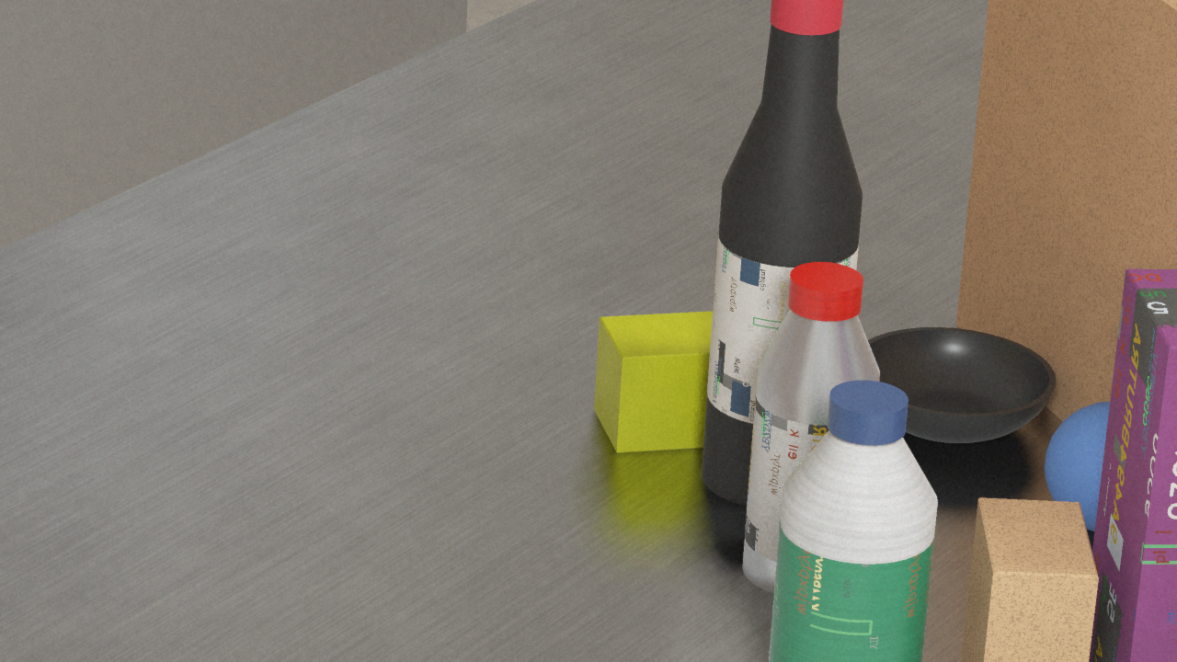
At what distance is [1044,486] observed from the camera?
69.65 inches

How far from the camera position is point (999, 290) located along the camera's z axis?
1.874m

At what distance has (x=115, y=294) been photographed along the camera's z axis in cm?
190.2

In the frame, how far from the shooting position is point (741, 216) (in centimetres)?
168.8

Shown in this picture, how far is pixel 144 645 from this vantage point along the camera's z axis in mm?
1600

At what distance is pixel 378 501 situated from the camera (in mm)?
1724

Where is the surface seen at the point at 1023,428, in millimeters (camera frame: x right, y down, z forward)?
(198, 45, 1821)

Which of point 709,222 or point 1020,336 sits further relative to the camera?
point 709,222

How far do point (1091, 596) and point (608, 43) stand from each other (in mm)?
777

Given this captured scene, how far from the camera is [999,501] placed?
5.184ft

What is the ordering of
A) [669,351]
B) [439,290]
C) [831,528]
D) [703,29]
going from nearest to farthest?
[831,528]
[669,351]
[439,290]
[703,29]

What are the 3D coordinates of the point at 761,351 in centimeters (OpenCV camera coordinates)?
(7.4, 0.9, 170.5)

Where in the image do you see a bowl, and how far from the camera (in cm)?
(963, 382), 184.7 cm

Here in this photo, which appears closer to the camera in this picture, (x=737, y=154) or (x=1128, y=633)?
(x=1128, y=633)

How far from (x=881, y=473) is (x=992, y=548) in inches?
2.37

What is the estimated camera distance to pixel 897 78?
221.3 cm

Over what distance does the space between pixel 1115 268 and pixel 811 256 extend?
16.1 centimetres

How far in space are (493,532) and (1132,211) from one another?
1.028 feet
